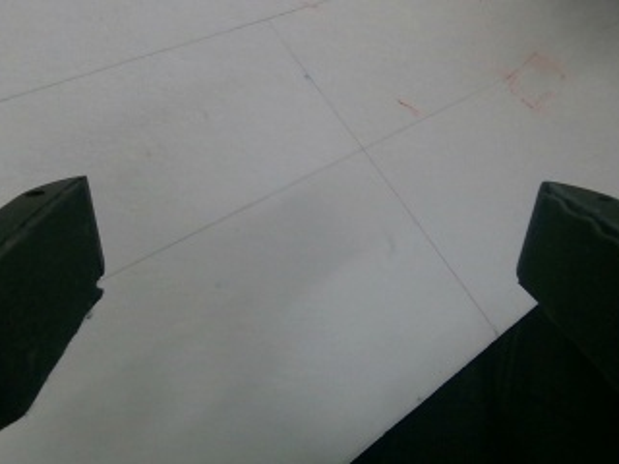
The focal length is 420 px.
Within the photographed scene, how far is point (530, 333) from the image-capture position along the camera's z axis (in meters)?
0.197

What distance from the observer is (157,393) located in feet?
0.488

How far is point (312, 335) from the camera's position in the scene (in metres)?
0.172

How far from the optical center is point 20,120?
0.172 meters

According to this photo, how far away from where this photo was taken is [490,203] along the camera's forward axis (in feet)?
0.729

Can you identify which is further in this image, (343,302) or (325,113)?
(325,113)

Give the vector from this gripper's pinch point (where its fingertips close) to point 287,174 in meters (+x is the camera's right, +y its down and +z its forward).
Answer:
(-0.009, -0.022, 0.089)

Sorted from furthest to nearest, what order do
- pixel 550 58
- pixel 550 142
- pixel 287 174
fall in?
pixel 550 58 → pixel 550 142 → pixel 287 174

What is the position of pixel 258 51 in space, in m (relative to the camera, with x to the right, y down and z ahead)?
(-0.027, -0.095, 0.220)

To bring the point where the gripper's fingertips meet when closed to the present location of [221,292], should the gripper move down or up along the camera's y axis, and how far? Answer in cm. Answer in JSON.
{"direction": "down", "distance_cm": 2.9}

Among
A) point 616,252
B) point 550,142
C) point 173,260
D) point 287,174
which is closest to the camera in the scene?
point 616,252

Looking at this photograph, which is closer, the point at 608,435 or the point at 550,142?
the point at 608,435

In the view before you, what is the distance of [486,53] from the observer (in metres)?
0.265

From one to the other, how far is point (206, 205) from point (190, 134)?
37 millimetres

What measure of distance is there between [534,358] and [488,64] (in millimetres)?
173

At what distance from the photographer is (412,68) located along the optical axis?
0.244 metres

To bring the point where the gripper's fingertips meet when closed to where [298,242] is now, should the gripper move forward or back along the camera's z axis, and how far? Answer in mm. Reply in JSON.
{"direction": "forward", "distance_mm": 78}

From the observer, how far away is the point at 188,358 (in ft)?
0.512

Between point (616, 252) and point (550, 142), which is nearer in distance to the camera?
point (616, 252)

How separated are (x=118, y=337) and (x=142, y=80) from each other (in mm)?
120

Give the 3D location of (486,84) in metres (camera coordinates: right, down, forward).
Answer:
(0.104, -0.088, 0.255)

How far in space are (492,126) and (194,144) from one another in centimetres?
16.6

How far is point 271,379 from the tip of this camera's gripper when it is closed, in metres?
0.083

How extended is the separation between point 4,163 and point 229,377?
0.415 feet

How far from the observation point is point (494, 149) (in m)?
0.237

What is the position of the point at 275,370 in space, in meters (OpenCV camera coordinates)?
(-0.013, 0.054, 0.163)

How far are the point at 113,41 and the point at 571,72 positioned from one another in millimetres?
276
